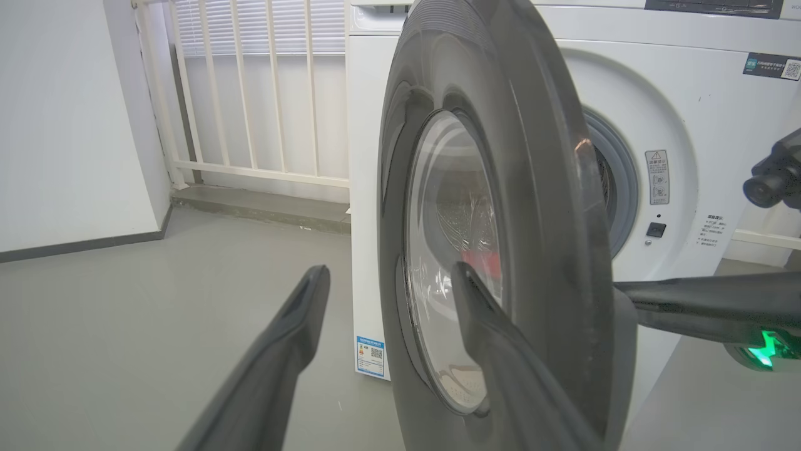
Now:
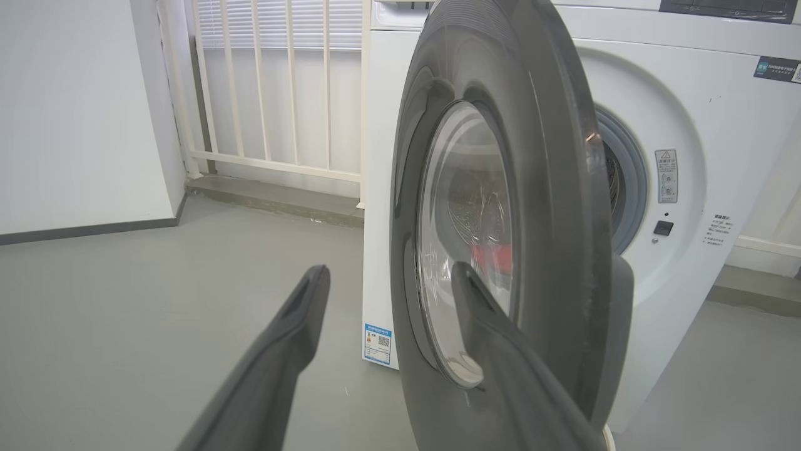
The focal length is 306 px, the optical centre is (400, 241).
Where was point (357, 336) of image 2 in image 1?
[349, 349]
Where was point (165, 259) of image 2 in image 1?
[151, 274]
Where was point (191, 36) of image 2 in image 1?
[171, 45]
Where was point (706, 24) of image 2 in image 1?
[693, 21]
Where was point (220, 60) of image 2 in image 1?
[202, 68]
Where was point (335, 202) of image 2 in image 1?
[325, 209]
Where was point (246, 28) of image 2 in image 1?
[227, 35]
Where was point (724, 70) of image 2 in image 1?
[713, 67]
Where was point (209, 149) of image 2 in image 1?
[194, 159]
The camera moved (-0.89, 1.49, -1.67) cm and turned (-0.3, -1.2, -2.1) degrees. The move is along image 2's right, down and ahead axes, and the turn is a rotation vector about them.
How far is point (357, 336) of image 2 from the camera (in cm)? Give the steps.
Same point in image 1: (349, 349)
Lens distortion: small
With the camera's turn undone = (349, 349) rotated by (0.3, 1.2, 2.1) degrees = (352, 345)
Disparity in y = 345 − 336 = 9 px, too small to triangulate
Depth by eye ≈ 85.7 cm
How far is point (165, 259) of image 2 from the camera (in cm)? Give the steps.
Same point in image 1: (151, 274)
Lens distortion: small
With the camera's turn undone = (151, 274) rotated by (0.3, 1.2, 2.1) degrees = (161, 263)
Disparity in x = 161 − 165 = -4 px, too small to triangulate
Depth by eye ≈ 119.4 cm
